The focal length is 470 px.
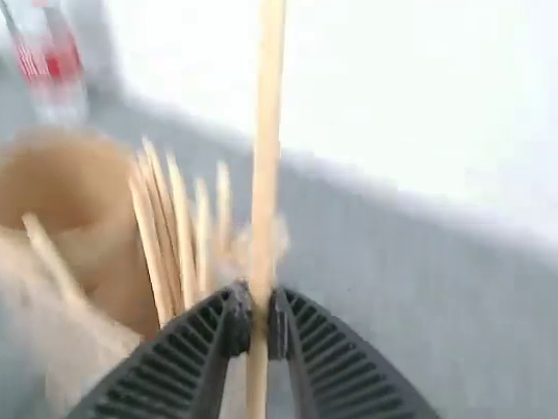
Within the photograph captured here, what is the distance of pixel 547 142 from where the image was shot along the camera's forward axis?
418 millimetres

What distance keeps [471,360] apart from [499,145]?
0.193 metres

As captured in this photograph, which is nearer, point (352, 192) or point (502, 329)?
point (502, 329)

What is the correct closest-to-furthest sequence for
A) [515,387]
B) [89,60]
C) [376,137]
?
[515,387] < [376,137] < [89,60]

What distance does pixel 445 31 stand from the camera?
39.8cm

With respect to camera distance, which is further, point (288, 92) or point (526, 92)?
point (288, 92)

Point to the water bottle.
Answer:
(47, 56)

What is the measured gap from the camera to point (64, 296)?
0.780ft

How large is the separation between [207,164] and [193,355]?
44.9cm

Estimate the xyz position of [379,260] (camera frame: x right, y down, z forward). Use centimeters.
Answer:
(9.7, 4.9, 45.7)

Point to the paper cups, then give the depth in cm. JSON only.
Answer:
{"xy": [51, 208], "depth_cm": 28.1}

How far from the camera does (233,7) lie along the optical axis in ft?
1.506

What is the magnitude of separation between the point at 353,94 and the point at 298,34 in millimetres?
78

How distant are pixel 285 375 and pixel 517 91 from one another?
30.3 cm

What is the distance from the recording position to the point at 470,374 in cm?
38.2

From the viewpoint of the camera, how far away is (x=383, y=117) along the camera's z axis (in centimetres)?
46.7

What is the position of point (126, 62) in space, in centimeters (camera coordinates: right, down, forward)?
(-18.1, -17.5, 55.9)

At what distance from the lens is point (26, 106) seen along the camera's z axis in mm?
583

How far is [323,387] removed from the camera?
91mm
